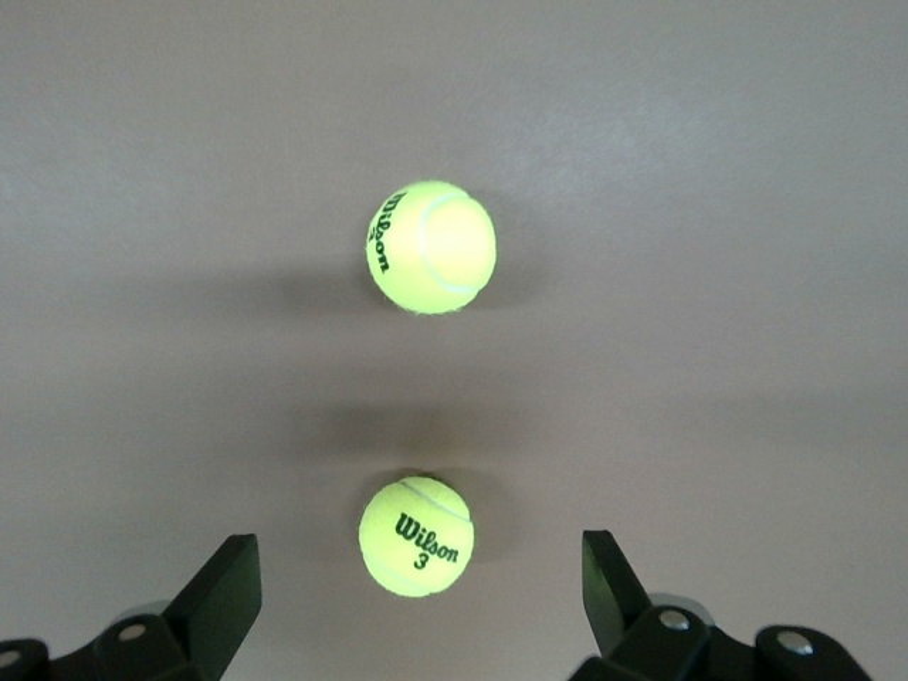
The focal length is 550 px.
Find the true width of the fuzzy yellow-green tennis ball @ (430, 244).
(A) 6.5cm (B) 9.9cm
A
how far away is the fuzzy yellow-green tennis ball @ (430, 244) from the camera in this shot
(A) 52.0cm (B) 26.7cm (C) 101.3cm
B
